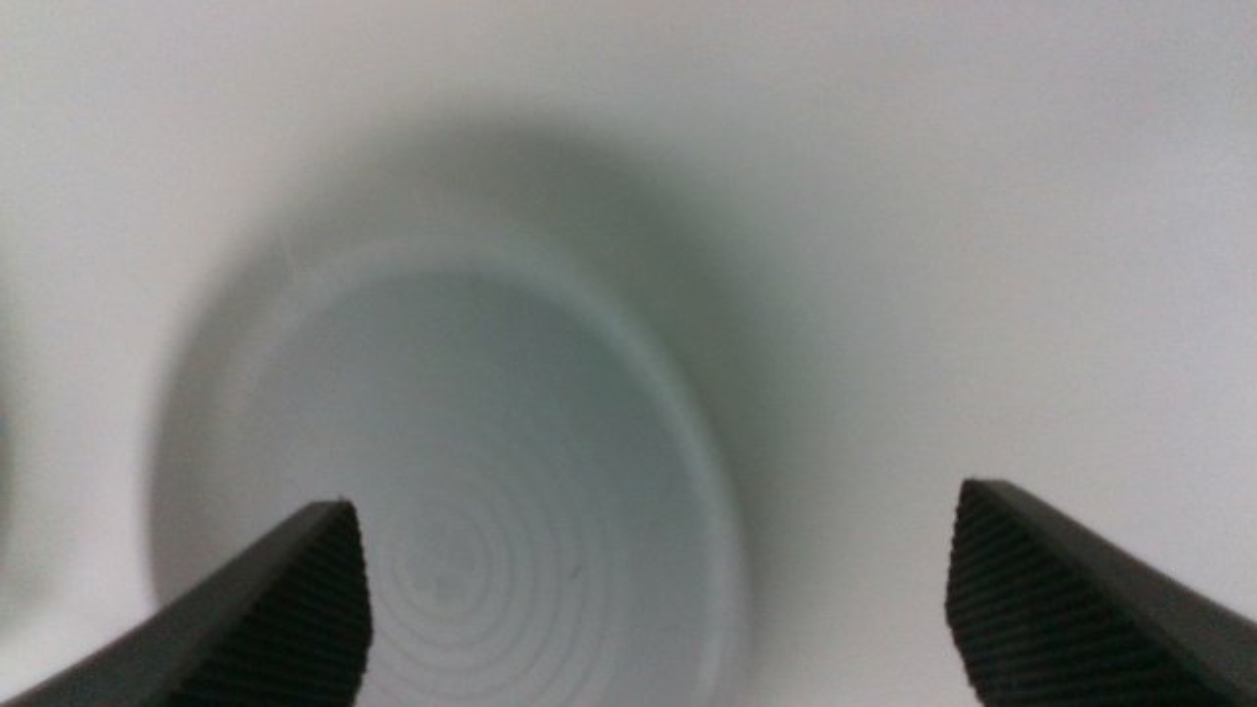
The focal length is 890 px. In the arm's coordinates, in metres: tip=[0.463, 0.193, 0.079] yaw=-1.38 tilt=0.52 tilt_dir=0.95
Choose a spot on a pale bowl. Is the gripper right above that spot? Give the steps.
Pale bowl: at (472, 513)
Spot straight below the gripper: (800, 504)
Error right in the image ≈ -0.086 m
Error up in the image ≈ -0.007 m
Image right, in the arm's axes = (cos(yaw), sin(yaw)) = (cos(-1.38), sin(-1.38)) = (0.190, -0.982)
Image up, in the arm's axes = (-sin(yaw), cos(yaw)) = (0.982, 0.190)
Move = error right × image right + error up × image up = -0.086 × (0.190, -0.982) + (-0.007) × (0.982, 0.190) = (-0.023, 0.083) m
Target = tip + move = (0.463, 0.193) + (-0.023, 0.083) = (0.440, 0.276) m
Length of the move = √((-0.023)² + 0.083²) = 0.086 m
Lined up (within 0.02 m)? 0.086 ≥ 0.02, so no
